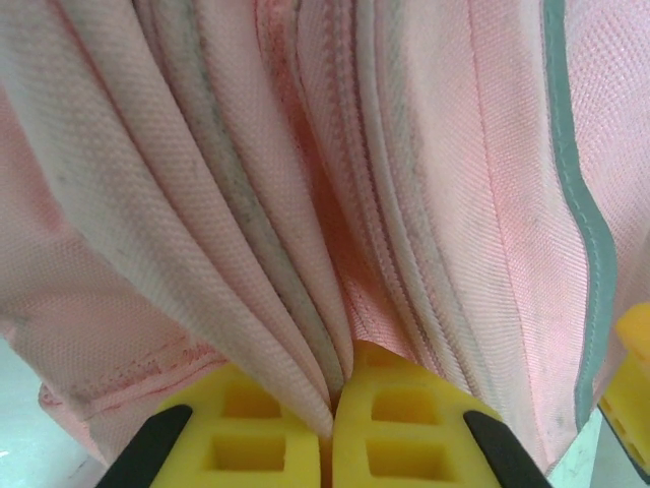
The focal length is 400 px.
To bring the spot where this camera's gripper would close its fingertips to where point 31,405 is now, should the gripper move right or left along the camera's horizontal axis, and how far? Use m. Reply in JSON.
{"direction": "left", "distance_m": 0.085}

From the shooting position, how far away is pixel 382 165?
0.077 metres

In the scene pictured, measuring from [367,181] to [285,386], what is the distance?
0.042m

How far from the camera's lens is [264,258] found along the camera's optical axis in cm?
7.2

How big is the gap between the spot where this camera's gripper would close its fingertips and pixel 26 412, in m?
0.089

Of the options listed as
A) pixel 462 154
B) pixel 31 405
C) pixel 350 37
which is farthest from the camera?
pixel 31 405

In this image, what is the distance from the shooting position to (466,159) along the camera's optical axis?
90 millimetres

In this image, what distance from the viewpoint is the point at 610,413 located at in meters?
0.185

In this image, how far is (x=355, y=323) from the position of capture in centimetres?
9.7

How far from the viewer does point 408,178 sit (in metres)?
0.079

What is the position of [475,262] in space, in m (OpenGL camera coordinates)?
(0.037, -0.005, -0.095)

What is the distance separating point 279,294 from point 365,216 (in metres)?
0.025

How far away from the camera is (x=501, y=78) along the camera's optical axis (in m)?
0.089

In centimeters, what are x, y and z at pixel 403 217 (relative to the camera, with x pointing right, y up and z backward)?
(1.7, 0.5, -8.2)

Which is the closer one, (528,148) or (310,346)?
(310,346)

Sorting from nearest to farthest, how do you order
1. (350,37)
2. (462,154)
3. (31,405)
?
(350,37) → (462,154) → (31,405)

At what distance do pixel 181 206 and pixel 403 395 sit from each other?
5.0 cm

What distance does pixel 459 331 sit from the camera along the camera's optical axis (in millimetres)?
95

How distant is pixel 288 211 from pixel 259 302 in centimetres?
1.8

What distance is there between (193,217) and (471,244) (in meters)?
0.064

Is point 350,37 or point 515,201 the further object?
point 515,201

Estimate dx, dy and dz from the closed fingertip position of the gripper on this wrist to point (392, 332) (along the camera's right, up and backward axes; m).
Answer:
(0.016, 0.008, -0.003)

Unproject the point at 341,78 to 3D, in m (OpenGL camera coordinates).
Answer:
(0.003, 0.030, -0.071)

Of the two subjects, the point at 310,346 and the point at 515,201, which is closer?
the point at 310,346

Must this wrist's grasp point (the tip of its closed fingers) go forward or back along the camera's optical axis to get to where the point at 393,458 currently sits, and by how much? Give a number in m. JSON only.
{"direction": "back", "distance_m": 0.037}

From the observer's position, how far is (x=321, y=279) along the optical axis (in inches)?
3.09

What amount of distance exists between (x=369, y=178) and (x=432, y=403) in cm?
4.3
